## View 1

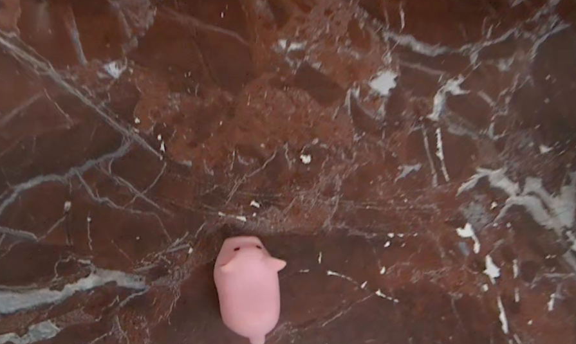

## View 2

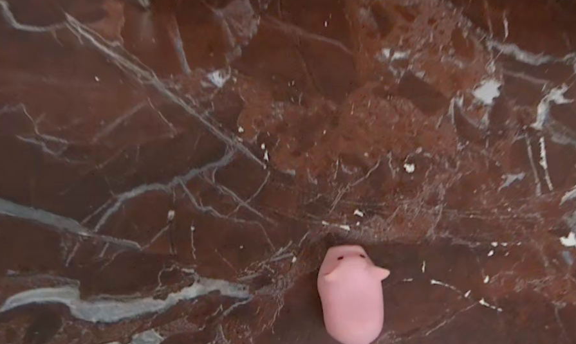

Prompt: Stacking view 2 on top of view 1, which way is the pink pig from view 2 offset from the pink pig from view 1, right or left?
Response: right

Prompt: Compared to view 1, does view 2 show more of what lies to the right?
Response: no

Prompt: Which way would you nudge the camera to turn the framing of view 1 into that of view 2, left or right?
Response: left

